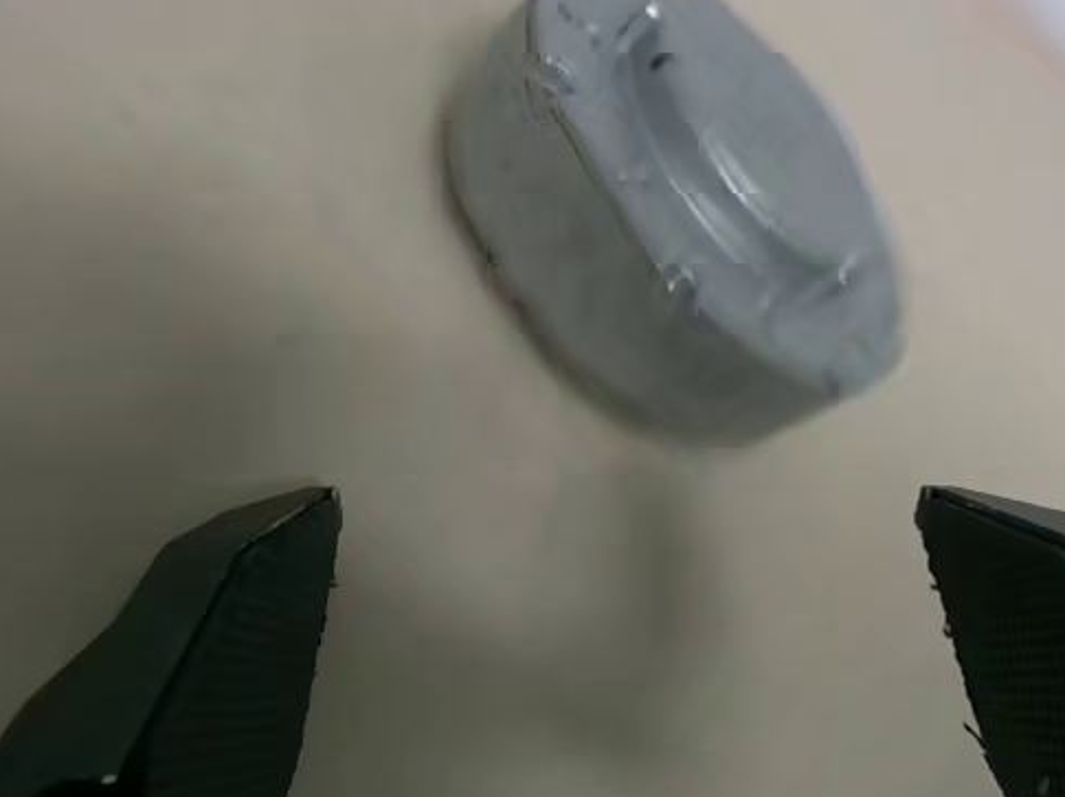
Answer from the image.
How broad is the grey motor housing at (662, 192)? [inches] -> 3 in
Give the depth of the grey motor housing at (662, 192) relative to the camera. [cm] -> 12 cm
